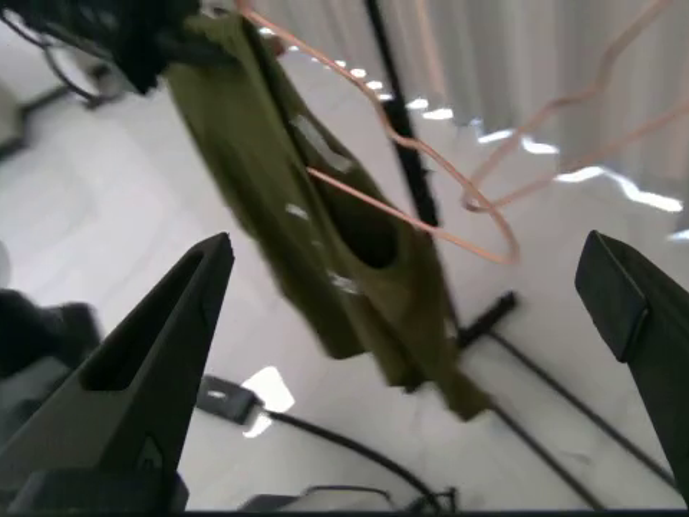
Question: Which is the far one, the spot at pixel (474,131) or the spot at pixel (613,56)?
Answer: the spot at pixel (474,131)

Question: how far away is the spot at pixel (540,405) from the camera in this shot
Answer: 1.07 metres

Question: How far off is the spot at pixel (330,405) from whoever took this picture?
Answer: 1.26 metres

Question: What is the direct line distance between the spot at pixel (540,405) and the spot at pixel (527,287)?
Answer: 0.35 metres

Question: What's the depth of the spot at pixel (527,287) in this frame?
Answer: 1.29 metres

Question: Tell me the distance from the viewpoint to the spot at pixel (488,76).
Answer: 1.61 metres

